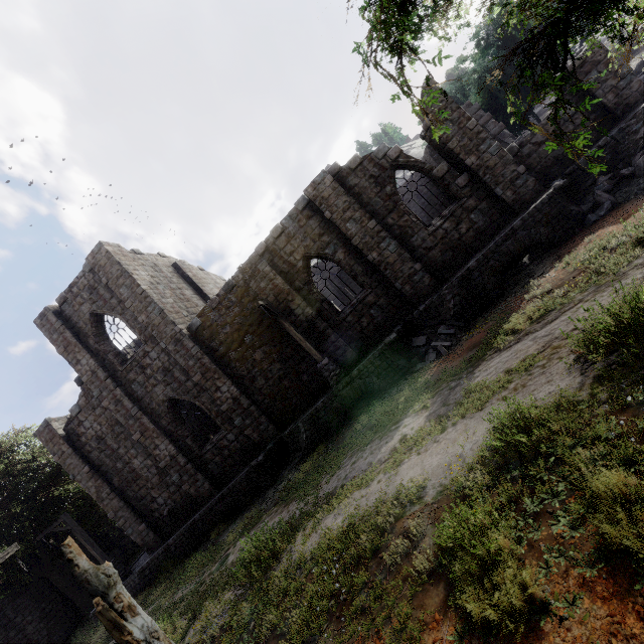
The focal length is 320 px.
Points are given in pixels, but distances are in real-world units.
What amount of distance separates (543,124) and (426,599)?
16.0m

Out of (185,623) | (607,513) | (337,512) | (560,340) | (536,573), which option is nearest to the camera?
(607,513)

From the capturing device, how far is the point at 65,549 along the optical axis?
5938 millimetres

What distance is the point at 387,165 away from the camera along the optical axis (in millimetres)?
13703

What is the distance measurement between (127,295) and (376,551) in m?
15.6

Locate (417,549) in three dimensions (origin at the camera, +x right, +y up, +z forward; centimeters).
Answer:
(148, -355, 502)

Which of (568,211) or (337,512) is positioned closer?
(337,512)

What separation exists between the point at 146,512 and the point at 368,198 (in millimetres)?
19842

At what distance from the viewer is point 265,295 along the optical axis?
14805 mm

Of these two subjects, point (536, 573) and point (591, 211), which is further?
point (591, 211)

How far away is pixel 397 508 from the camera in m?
6.14

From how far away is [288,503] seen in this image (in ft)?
34.4

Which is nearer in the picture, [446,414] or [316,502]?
[446,414]

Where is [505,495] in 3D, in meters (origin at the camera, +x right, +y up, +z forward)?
(2.56, -2.42, 4.48)

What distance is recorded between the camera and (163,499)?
678 inches

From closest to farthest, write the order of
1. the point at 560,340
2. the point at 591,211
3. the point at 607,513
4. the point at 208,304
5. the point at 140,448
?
the point at 607,513 < the point at 560,340 < the point at 591,211 < the point at 208,304 < the point at 140,448

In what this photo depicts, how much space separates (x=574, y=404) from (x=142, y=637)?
8307 millimetres

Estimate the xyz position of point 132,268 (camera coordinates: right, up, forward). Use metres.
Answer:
(-9.55, 2.71, 16.22)

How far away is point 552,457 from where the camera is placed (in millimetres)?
4461

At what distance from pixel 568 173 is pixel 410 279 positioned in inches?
268

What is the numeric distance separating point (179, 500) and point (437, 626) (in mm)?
17014

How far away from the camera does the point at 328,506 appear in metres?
8.11

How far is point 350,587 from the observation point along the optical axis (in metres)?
5.39
